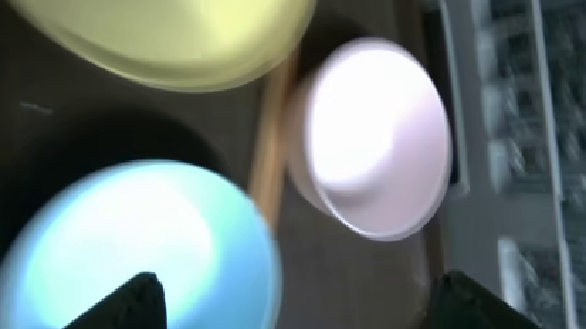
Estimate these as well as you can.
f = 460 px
### Estimate the distance from the fingertips to the light blue bowl near <155, 216>.
Around 16.4cm to the light blue bowl near <155, 216>.

